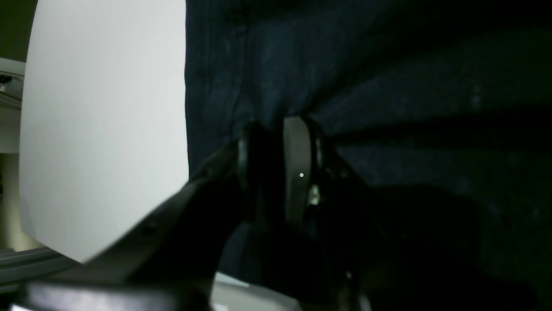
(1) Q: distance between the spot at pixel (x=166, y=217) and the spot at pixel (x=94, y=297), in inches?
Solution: Around 0.9 inches.
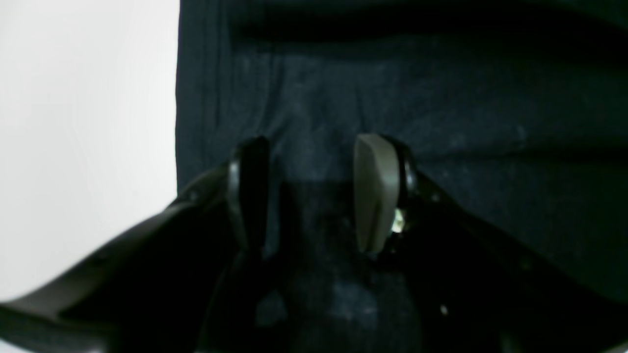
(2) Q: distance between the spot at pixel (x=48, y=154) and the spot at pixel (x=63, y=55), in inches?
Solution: Around 1.9 inches.
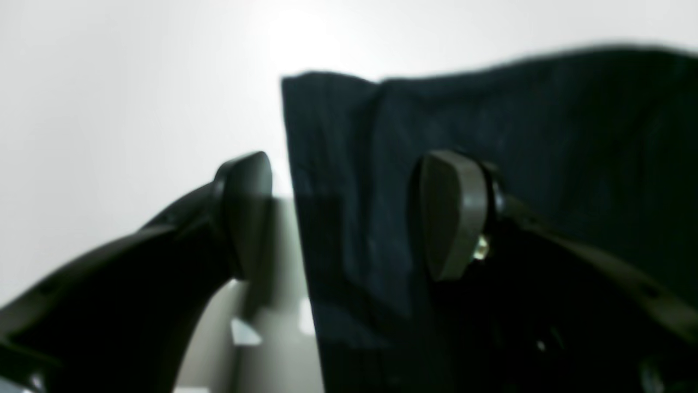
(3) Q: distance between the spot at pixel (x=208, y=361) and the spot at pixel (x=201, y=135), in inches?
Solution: Around 3.5 inches.
